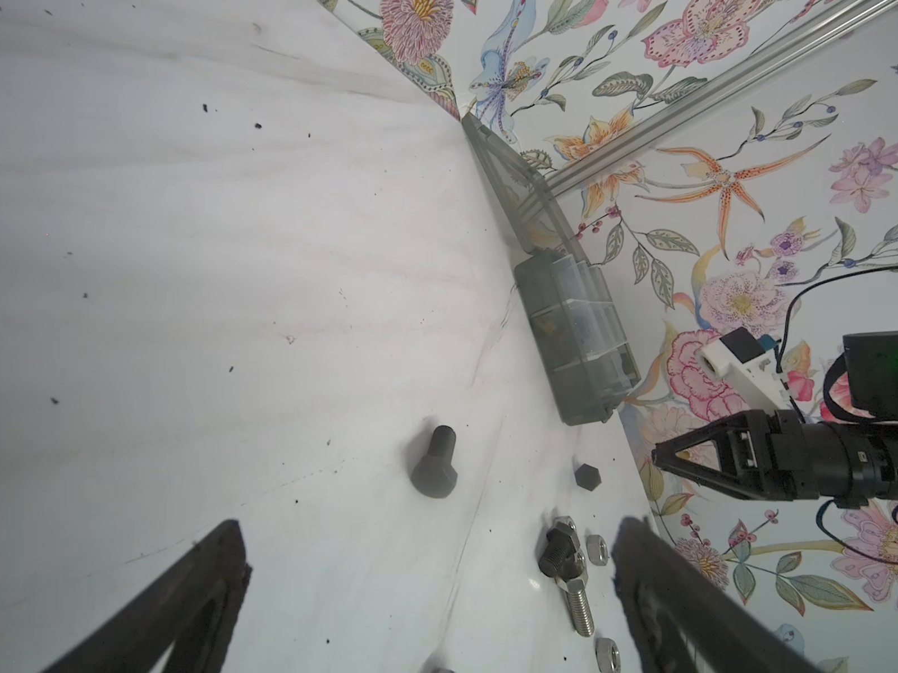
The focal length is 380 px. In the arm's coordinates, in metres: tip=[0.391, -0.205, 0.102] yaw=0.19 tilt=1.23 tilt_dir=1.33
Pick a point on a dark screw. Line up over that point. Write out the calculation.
Dark screw: pixel (435, 475)
Spot straight below the gripper: (243, 561)
Gap right in the picture ≈ 0.093 m
Gap up in the picture ≈ 0.042 m
Picture right, in the arm's axes = (cos(yaw), sin(yaw)) = (cos(0.19), sin(0.19)) = (0.982, 0.189)
Picture up, in the arm's axes = (-sin(yaw), cos(yaw)) = (-0.189, 0.982)
Move = gap right × picture right + gap up × picture up = 0.093 × (0.982, 0.189) + 0.042 × (-0.189, 0.982) = (0.083, 0.059) m
Goal = tip + move = (0.391, -0.205) + (0.083, 0.059) = (0.474, -0.146) m
Length of the move = √(0.083² + 0.059²) = 0.102 m
Lined up before the move (within 0.02 m)? 0.102 ≥ 0.02, so no
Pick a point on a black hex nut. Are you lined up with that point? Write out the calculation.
Black hex nut: pixel (589, 478)
Spot straight below the gripper: (243, 561)
Gap right in the picture ≈ 0.362 m
Gap up in the picture ≈ 0.084 m
Picture right, in the arm's axes = (cos(yaw), sin(yaw)) = (cos(0.19), sin(0.19)) = (0.982, 0.189)
Picture up, in the arm's axes = (-sin(yaw), cos(yaw)) = (-0.189, 0.982)
Move = gap right × picture right + gap up × picture up = 0.362 × (0.982, 0.189) + 0.084 × (-0.189, 0.982) = (0.340, 0.151) m
Goal = tip + move = (0.391, -0.205) + (0.340, 0.151) = (0.731, -0.054) m
Length of the move = √(0.340² + 0.151²) = 0.372 m
Lined up (within 0.02 m)? 0.372 ≥ 0.02, so no
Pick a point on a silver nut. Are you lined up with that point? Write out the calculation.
Silver nut: pixel (596, 543)
Spot straight below the gripper: (243, 561)
Gap right in the picture ≈ 0.362 m
Gap up in the picture ≈ 0.024 m
Picture right, in the arm's axes = (cos(yaw), sin(yaw)) = (cos(0.19), sin(0.19)) = (0.982, 0.189)
Picture up, in the arm's axes = (-sin(yaw), cos(yaw)) = (-0.189, 0.982)
Move = gap right × picture right + gap up × picture up = 0.362 × (0.982, 0.189) + 0.024 × (-0.189, 0.982) = (0.351, 0.092) m
Goal = tip + move = (0.391, -0.205) + (0.351, 0.092) = (0.742, -0.113) m
Length of the move = √(0.351² + 0.092²) = 0.363 m
Lined up (within 0.02 m)? 0.363 ≥ 0.02, so no
